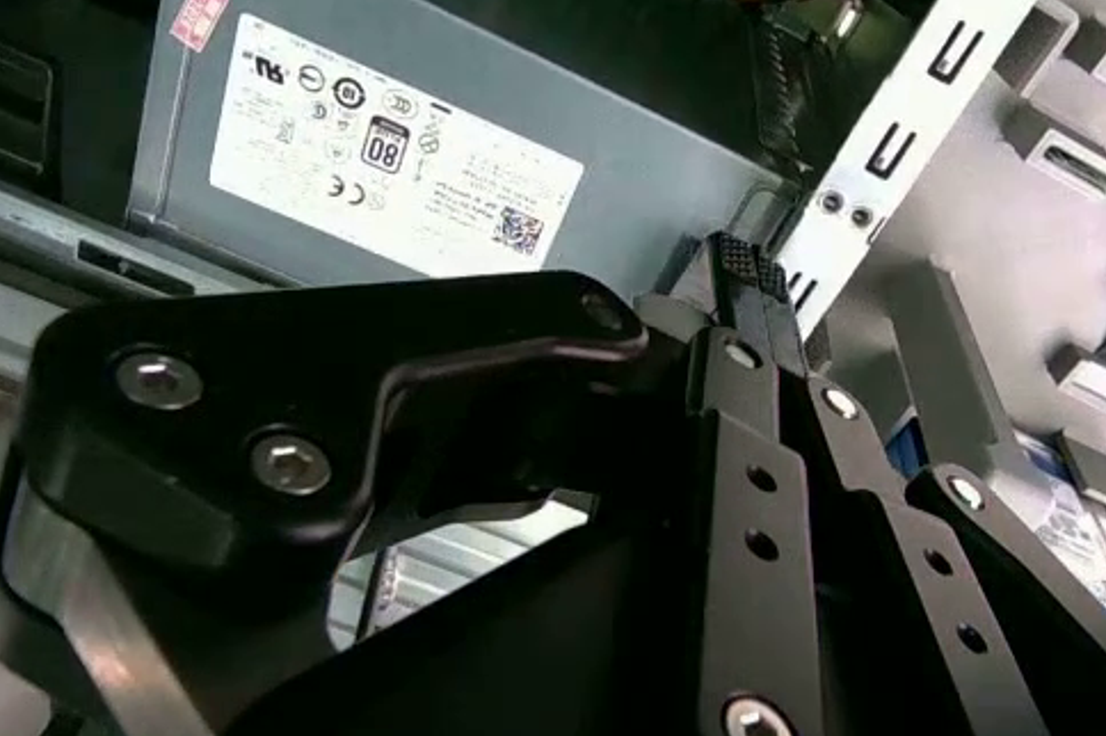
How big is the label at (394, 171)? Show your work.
Real span ≈ 7.7 cm
Opposite edges: (225, 97), (552, 240)
Span in pixels = √((552 − 225)² + (240 − 97)²) = 357 px
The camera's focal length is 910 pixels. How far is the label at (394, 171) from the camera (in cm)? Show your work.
Distance = focal length × real span ÷ span in pixels = 910 × 7.7 ÷ 357 = 19.6 cm
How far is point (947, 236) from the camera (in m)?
0.374
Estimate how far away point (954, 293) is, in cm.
36.3
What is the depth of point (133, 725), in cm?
6.8
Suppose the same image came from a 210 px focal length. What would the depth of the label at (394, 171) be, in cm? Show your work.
Distance = focal length × real span ÷ span in pixels = 210 × 7.7 ÷ 357 = 4.5 cm
